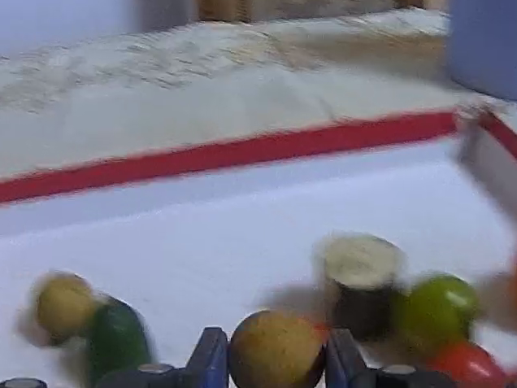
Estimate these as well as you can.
1. Planning a pinch grasp on the green tomato at (433, 317): how wide is it in centimeters? Leave out the unit.
3.4
2. Let me know the depth of the small brownish round fruit at (67, 302). (Unit: centimeters) Leave out the unit.
23.9
3. So how far is the green tomato at (433, 317) from the small brownish round fruit at (67, 302) in centimeters? Leave out the unit.
14.7
4. Say the depth of the green tomato at (433, 317). (Unit: centimeters) Leave out the unit.
21.9
